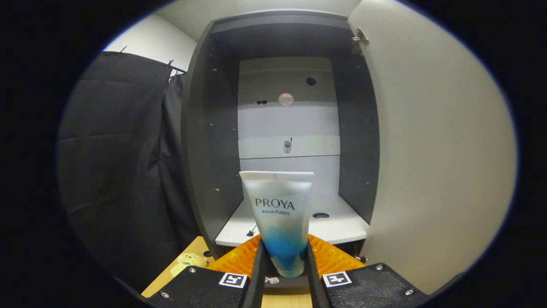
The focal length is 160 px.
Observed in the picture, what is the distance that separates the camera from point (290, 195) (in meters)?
0.091

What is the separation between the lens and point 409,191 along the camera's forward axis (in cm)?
16.1

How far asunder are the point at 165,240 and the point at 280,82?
1.102 metres

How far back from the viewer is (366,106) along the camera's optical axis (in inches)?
11.34

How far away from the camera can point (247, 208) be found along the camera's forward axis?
44.9 cm

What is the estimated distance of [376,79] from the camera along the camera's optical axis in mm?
223

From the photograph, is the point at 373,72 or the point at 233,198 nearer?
the point at 373,72

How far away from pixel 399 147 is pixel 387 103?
0.090m

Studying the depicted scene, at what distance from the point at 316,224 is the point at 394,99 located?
337mm

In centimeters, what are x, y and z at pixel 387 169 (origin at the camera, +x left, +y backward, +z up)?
(-19.7, -22.2, -2.8)

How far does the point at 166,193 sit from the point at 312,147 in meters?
0.851

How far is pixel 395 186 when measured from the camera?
19.5cm

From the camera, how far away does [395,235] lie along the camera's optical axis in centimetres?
17.0

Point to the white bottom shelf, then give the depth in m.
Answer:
(342, 224), 0.302 m

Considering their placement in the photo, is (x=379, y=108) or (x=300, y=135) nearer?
(x=379, y=108)

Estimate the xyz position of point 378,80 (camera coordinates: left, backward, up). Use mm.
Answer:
(-189, -218, 166)

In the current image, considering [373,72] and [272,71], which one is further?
[272,71]

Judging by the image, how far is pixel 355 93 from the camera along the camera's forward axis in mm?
337
